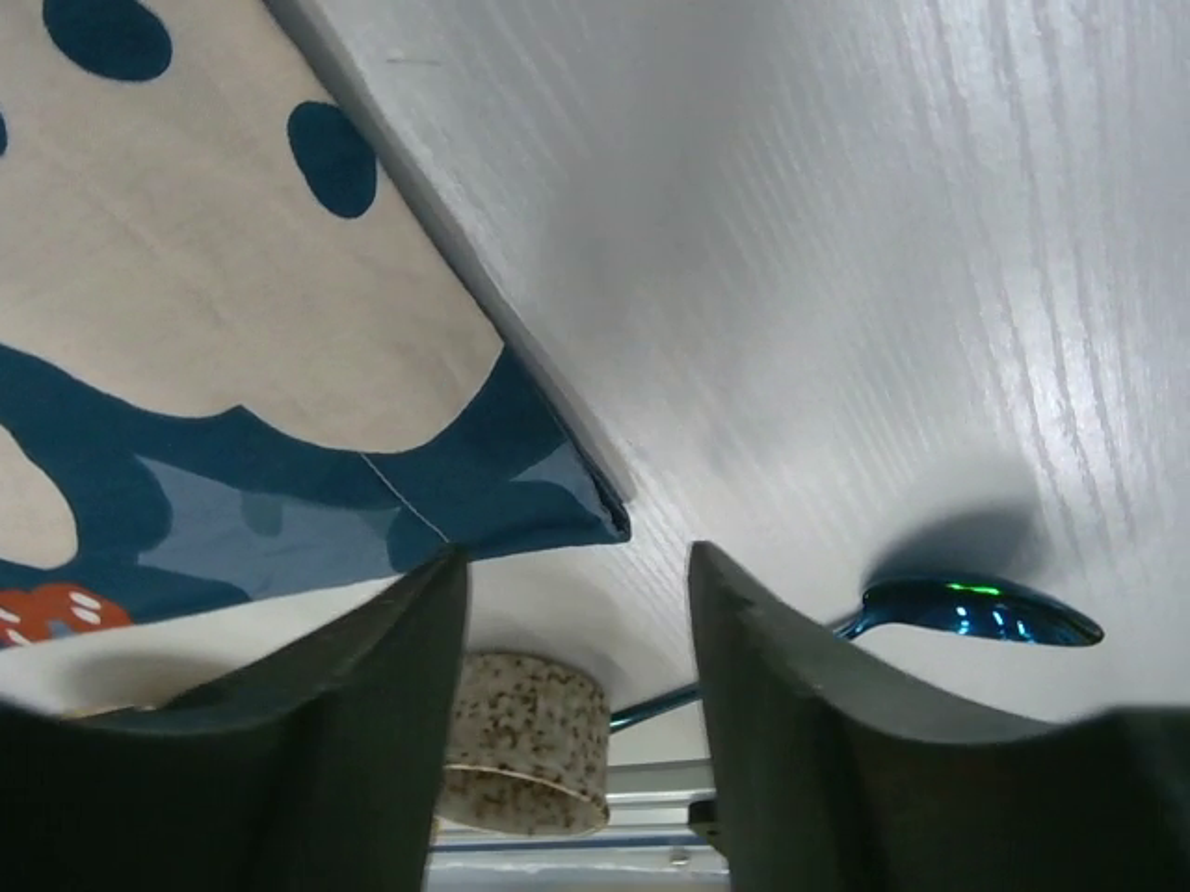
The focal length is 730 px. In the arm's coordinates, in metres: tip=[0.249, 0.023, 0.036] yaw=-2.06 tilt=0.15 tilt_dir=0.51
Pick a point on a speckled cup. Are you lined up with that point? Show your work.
Speckled cup: at (527, 751)
Going straight down, the gripper lands at: (590, 474)
Gap right in the picture ≈ -0.015 m
Gap up in the picture ≈ -0.097 m
Picture right, in the arm's axes = (cos(yaw), sin(yaw)) = (cos(-2.06), sin(-2.06)) = (-0.470, -0.883)
Picture up, in the arm's axes = (-sin(yaw), cos(yaw)) = (0.883, -0.470)
Move = gap right * picture right + gap up * picture up = -0.015 * (-0.470, -0.883) + (-0.097) * (0.883, -0.470) = (-0.079, 0.059) m
Goal = tip + move = (0.249, 0.023) + (-0.079, 0.059) = (0.170, 0.082) m
Length of the move = sqrt((-0.079)^2 + 0.059^2) = 0.099 m
Lined up (within 0.02 m)? 0.099 >= 0.02, so no
